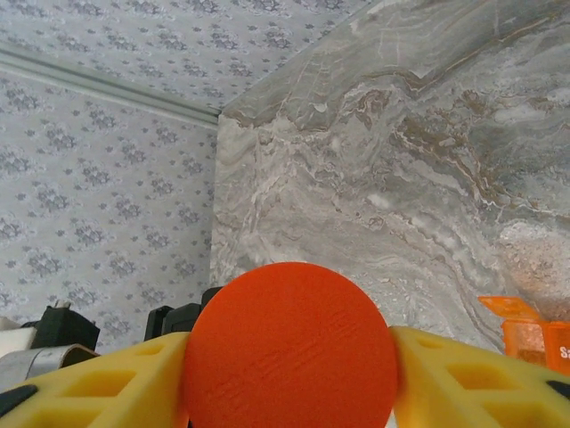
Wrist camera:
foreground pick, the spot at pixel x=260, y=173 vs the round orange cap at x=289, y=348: The round orange cap at x=289, y=348
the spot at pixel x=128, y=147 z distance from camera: 71.8 centimetres
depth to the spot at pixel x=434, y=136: 35.5 centimetres
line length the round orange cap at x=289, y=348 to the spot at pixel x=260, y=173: 54.7 centimetres
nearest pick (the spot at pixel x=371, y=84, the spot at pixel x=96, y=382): The spot at pixel x=96, y=382
